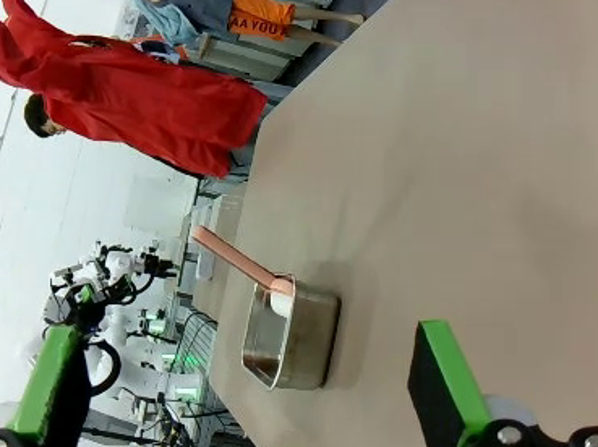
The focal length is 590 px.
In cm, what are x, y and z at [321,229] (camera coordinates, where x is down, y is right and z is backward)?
(0.7, 2.9, -74.1)

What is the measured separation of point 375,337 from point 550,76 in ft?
0.919

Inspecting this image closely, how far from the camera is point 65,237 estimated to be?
14.371 ft

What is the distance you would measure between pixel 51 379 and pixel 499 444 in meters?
0.089

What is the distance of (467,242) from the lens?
0.420 m

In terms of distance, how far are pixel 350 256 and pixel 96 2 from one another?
14.861ft

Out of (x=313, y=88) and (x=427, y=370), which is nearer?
(x=427, y=370)

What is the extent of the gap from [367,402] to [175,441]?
1.996 m

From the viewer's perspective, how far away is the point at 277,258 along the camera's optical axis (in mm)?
896

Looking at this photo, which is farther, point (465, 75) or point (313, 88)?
point (313, 88)

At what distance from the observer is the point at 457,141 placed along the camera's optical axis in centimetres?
46.0

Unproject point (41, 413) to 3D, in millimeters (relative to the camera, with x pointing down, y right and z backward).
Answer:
(37, -49, -101)

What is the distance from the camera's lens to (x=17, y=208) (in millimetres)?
4223

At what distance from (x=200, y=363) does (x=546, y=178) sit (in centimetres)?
226.3

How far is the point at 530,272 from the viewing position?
342 millimetres

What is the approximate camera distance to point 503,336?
35.4cm

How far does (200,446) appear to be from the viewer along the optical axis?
2.071 m

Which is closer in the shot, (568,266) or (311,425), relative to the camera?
(568,266)

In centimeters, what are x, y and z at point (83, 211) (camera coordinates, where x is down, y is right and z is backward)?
(-8.3, -170.4, -443.7)

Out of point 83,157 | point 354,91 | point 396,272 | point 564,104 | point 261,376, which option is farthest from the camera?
point 83,157

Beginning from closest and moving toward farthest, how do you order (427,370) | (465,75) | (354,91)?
(427,370), (465,75), (354,91)

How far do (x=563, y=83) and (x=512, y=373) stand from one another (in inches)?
7.21

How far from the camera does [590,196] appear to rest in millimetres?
302
